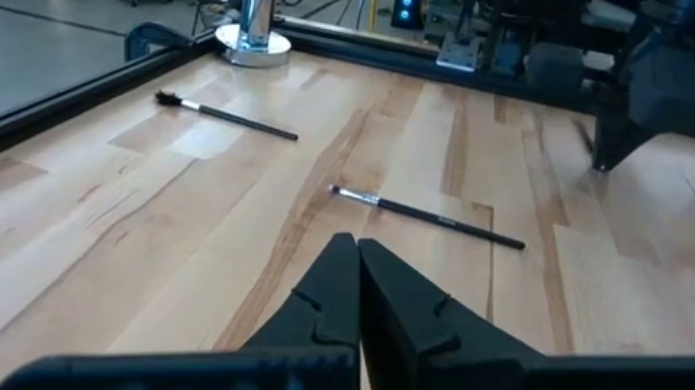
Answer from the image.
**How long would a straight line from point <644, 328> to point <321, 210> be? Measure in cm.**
20.9 centimeters

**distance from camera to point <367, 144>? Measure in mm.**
433 millimeters

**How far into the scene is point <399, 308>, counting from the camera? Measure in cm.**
7.3 centimeters

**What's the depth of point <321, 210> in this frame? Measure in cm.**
33.4 centimeters

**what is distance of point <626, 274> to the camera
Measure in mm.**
327 millimeters

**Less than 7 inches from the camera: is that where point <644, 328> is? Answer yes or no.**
No

